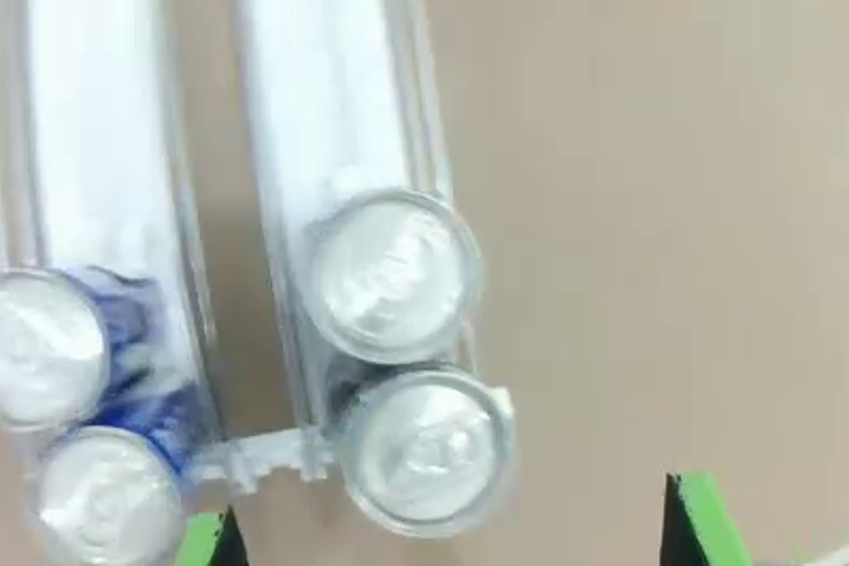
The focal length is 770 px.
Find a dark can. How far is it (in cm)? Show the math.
Location: (394, 277)
Edge pixels: (301, 277), (479, 277)
Apparent span = 479 − 301 = 178 px
True span ≈ 5.4 cm
Depth = focal length × true span ÷ apparent span = 770 × 5.4 ÷ 178 = 23.4 cm
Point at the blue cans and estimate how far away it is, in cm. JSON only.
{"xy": [39, 354], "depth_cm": 21.7}
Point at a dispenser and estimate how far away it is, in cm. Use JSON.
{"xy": [90, 67], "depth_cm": 34.6}
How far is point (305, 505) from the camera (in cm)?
37.5
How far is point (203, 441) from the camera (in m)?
0.359
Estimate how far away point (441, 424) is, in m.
0.234
